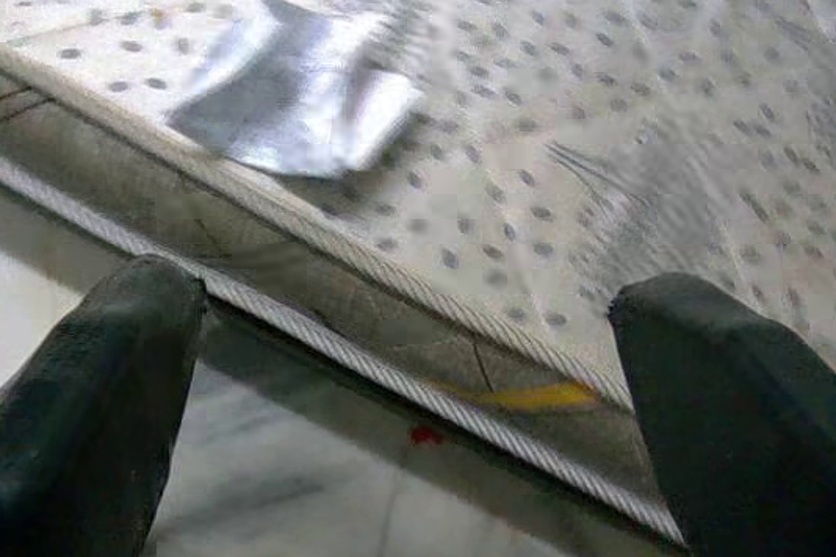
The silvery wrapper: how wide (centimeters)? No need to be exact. 10 cm.
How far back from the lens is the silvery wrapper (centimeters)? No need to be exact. 30 cm.
